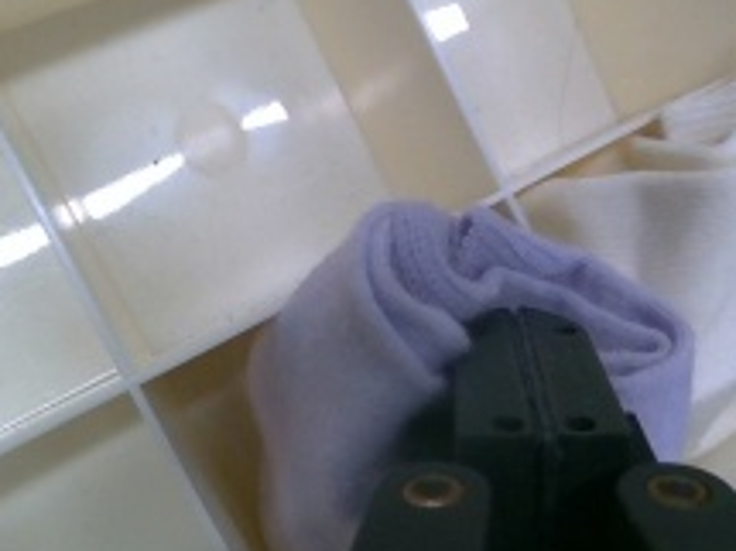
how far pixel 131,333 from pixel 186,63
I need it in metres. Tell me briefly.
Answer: Roughly 0.051 metres.
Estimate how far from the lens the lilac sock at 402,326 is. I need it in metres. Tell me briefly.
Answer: Looks like 0.084 metres.
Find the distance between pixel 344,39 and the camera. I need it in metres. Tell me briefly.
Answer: Roughly 0.137 metres.
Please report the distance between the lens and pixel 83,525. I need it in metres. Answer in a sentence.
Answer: It's 0.137 metres away.
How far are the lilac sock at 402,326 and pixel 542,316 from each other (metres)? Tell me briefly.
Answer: ~0.019 metres
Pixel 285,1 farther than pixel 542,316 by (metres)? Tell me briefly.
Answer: About 0.059 metres.
